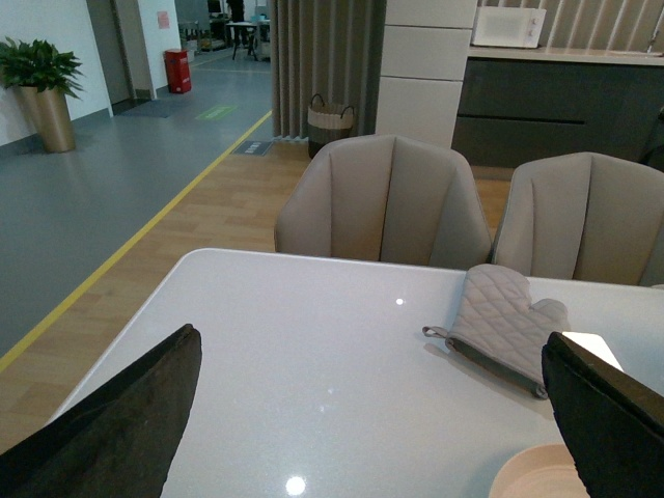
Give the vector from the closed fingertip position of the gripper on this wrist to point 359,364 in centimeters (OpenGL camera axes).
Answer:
(3.0, -13.1, -47.2)

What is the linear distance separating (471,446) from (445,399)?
0.07 metres

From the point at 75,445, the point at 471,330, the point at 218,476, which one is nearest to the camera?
the point at 75,445

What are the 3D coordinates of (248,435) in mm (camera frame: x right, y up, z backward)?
(-95, -207, -473)

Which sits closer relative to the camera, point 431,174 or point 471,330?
point 471,330

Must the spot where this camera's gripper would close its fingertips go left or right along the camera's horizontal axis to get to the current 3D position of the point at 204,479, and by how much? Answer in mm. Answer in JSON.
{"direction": "left", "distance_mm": 140}

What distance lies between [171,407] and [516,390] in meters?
0.55

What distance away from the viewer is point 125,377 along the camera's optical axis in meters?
0.08

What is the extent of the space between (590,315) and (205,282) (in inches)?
25.84

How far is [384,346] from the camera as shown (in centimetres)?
60.5

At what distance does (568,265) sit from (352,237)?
0.46m

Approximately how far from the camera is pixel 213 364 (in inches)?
22.30

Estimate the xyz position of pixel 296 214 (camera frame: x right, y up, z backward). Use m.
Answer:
(-0.073, 0.084, -0.856)

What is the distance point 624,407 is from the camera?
7.4 centimetres

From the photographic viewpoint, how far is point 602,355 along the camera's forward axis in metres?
0.60

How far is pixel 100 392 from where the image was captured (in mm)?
74

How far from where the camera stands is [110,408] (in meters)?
0.07

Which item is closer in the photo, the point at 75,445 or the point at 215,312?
the point at 75,445

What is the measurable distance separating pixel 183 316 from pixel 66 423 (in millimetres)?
618

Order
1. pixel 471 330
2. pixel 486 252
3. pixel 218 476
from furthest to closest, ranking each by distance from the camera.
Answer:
1. pixel 486 252
2. pixel 471 330
3. pixel 218 476

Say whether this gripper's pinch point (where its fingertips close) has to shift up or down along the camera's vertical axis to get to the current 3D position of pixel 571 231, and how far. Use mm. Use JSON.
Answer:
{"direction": "up", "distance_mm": 69}

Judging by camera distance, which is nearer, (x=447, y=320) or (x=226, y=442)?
(x=226, y=442)

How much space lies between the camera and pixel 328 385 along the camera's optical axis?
0.54 metres

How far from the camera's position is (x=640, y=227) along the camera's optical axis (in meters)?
0.84

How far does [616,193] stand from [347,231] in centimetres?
55.2

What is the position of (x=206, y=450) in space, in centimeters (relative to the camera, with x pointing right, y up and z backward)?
(-13.8, -21.6, -45.5)

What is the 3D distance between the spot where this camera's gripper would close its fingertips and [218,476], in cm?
41.0
